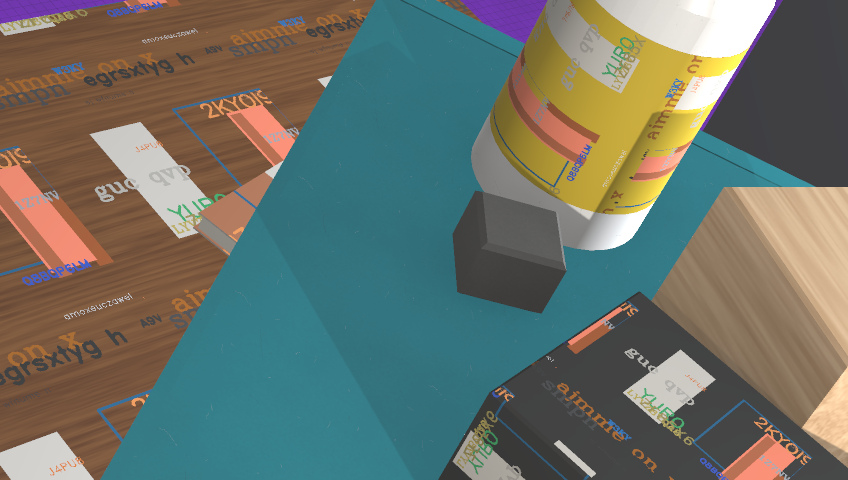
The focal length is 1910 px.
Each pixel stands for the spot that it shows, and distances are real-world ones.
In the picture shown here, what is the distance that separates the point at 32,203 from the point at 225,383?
530mm

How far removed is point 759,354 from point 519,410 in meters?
0.08

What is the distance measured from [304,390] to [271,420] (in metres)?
0.01

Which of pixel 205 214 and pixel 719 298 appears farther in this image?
pixel 205 214

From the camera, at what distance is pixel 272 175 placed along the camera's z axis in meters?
1.05

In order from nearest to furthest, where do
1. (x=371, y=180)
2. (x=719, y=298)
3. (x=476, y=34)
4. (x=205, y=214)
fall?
1. (x=719, y=298)
2. (x=371, y=180)
3. (x=476, y=34)
4. (x=205, y=214)

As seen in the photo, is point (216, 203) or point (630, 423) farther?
point (216, 203)

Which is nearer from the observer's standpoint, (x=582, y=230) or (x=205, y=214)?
(x=582, y=230)

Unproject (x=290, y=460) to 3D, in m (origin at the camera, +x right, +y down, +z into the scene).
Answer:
(-0.032, 0.053, 0.461)

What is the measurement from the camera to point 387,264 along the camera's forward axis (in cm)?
52.9

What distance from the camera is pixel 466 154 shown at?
581 mm

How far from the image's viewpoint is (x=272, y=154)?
1.08 metres

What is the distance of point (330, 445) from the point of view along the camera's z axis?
1.542 ft

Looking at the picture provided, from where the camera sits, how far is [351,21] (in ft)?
3.97

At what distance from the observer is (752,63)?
7.474ft

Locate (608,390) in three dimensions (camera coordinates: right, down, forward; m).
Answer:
(0.044, 0.036, 0.460)

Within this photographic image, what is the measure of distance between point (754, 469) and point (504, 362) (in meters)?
0.09

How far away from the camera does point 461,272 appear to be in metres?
0.53

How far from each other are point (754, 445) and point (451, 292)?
104mm

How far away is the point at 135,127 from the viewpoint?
105.2 centimetres

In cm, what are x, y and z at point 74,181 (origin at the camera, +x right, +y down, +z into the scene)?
(-18.3, -3.1, 100.1)

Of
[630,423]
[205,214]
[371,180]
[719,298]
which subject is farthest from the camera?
[205,214]

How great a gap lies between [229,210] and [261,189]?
0.097 ft
